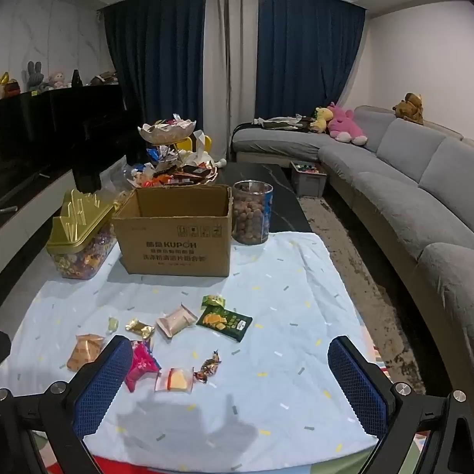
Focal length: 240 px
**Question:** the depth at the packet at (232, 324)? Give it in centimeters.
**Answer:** 40.6cm

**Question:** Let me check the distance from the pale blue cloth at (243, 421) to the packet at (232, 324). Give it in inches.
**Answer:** 6.7in

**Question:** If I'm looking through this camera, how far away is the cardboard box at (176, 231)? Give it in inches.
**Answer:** 17.0in

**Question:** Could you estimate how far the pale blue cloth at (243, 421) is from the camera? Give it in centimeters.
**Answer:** 28.4cm

